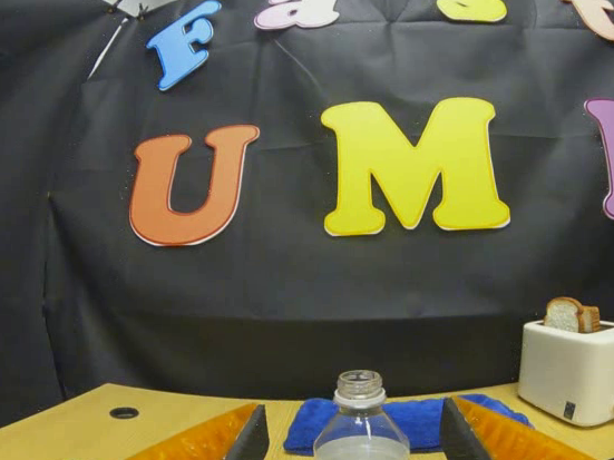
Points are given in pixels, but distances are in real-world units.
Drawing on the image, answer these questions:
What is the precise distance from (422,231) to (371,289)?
13.9cm

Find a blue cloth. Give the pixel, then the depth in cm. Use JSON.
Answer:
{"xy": [417, 418], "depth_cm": 39.0}

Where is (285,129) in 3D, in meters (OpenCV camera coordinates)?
(-0.044, -0.221, 0.668)

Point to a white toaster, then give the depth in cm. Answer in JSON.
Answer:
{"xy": [580, 370], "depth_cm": 31.8}

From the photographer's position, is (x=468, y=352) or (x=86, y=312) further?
(x=86, y=312)

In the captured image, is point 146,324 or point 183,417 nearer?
point 183,417

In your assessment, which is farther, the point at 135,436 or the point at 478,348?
the point at 478,348

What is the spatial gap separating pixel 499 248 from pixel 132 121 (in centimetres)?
85.0

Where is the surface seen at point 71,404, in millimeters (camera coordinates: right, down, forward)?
(-422, 322, 446)

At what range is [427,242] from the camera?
56.1 centimetres

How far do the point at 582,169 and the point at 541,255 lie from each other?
0.222 m

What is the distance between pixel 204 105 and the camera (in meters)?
0.727

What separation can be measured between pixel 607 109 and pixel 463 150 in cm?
38.3

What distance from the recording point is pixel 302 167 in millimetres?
637

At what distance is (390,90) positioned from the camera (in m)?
0.631

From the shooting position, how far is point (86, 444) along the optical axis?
316 millimetres

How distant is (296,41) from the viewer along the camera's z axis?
0.713 m

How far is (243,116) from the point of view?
699 mm

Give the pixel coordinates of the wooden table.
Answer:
[60,436]

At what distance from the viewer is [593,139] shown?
1.727ft
